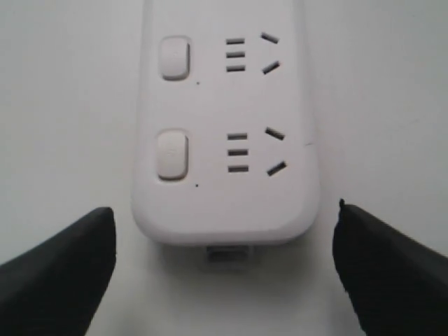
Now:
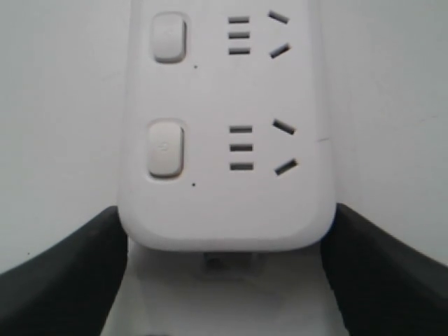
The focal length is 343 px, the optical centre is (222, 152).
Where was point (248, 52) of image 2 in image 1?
[243, 69]
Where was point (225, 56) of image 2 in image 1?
[223, 73]
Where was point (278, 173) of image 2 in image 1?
[269, 174]
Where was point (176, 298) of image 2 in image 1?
[183, 288]
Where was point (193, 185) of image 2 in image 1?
[196, 186]
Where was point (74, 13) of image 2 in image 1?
[88, 35]
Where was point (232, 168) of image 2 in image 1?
[229, 170]
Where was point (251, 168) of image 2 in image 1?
[246, 170]
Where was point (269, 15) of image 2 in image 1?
[262, 36]
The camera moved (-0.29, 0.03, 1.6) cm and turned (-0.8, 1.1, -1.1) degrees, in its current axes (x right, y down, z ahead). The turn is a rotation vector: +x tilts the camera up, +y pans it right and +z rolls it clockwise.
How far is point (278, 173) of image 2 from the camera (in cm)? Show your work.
Same point in image 1: (269, 174)
Lens distortion: small
Without the rotation = (269, 174) rotated by (0.8, -1.1, 1.1) degrees = (262, 170)
Shift in x = 262 - 278 = -16 px
Pixels from centre = 262 - 222 = 40 px
Depth = (focal length · move right - pixels from centre · move ahead) / shift = (343 · (-0.29) - 40 · 1.6) / (-16) = (-99.47 - 64) / (-16) = -163.47 / (-16) = 10.2 cm
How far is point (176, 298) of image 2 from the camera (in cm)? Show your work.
Same point in image 1: (183, 288)
Lens distortion: small
Without the rotation = (183, 288) rotated by (0.8, -1.1, 1.1) degrees = (174, 282)
Shift in y = 282 - 298 = -16 px
Pixels from centre = 282 - 152 = 130 px
Depth = (focal length · move down - pixels from centre · move ahead) / shift = (343 · 0.03 - 130 · 1.6) / (-16) = (10.29 - 208) / (-16) = -197.71 / (-16) = 12.4 cm
